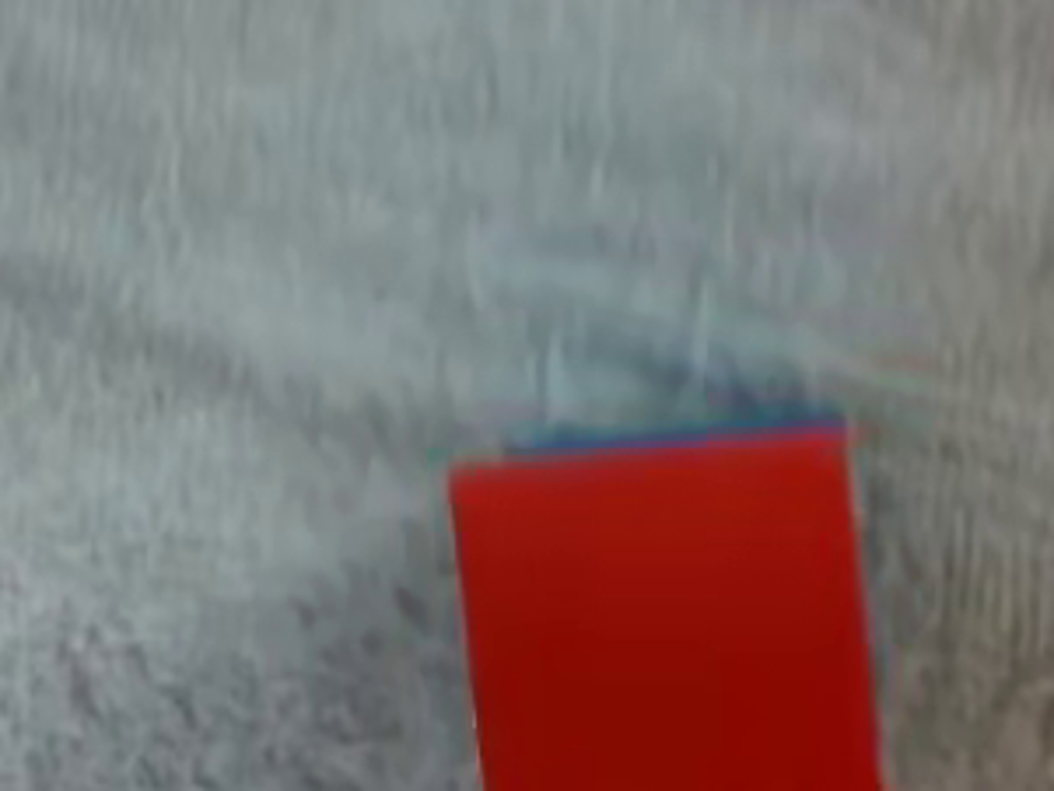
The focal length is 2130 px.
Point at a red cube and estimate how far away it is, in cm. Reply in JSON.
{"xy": [667, 638], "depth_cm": 23.7}
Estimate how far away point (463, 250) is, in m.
0.279
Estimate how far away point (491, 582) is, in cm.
23.8
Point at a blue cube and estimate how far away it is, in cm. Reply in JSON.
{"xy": [674, 449], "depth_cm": 23.8}
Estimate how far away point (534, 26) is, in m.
0.278
